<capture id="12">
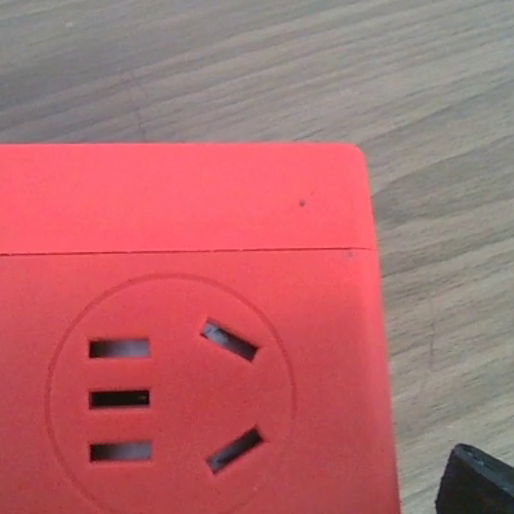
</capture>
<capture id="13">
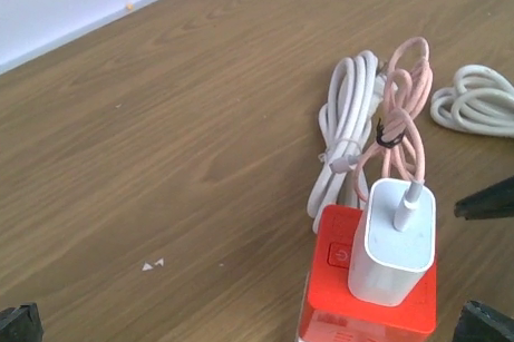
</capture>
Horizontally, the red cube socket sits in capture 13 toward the right.
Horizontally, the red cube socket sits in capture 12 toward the left.
